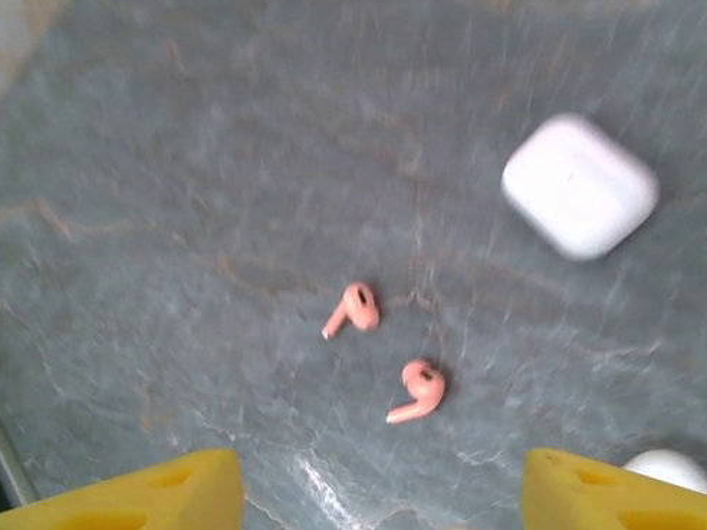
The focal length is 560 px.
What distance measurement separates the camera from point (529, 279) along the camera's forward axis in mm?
243

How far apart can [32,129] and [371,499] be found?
41.1cm

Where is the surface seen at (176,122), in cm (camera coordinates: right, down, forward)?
(-12.0, -9.6, 38.5)

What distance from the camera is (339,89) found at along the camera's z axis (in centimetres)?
32.3

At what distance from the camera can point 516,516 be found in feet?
0.72

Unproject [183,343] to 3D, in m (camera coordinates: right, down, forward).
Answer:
(-0.098, 0.046, 0.330)

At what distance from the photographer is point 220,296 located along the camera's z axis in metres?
0.33

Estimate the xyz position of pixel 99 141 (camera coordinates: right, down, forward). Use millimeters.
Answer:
(-187, -91, 421)

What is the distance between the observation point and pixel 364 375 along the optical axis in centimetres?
26.9

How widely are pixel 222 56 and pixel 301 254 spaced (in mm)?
166

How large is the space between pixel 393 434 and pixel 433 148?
0.14m

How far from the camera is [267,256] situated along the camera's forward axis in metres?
0.32

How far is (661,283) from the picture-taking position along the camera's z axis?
0.711ft

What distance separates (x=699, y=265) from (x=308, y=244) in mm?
185

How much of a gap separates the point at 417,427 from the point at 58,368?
0.839 feet

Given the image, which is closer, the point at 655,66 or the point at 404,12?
the point at 655,66

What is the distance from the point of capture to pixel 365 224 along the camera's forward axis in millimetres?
291

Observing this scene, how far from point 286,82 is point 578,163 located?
19.2 cm

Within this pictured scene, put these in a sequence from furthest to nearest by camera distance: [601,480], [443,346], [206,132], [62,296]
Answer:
1. [62,296]
2. [206,132]
3. [443,346]
4. [601,480]

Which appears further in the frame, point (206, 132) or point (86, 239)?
point (86, 239)

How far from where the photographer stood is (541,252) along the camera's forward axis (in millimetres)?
243

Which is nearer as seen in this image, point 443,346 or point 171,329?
point 443,346

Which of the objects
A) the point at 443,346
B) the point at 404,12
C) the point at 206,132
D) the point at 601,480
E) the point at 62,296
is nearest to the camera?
the point at 601,480
